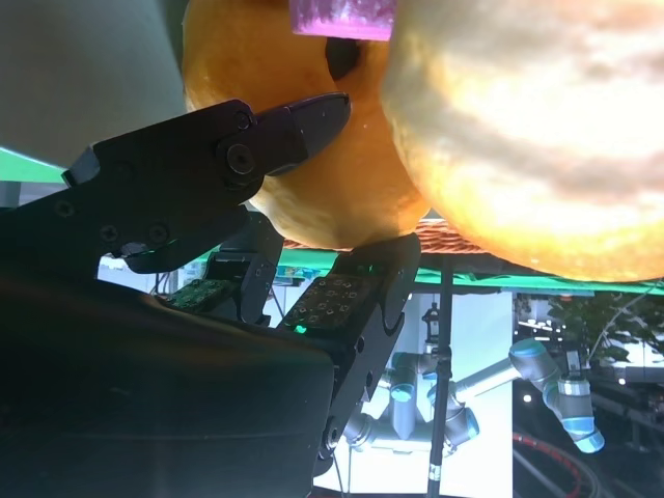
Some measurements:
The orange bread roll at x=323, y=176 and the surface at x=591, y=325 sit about 3.33 metres from each other.
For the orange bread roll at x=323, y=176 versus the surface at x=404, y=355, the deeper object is the surface at x=404, y=355.
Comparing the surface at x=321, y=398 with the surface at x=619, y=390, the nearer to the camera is the surface at x=321, y=398.
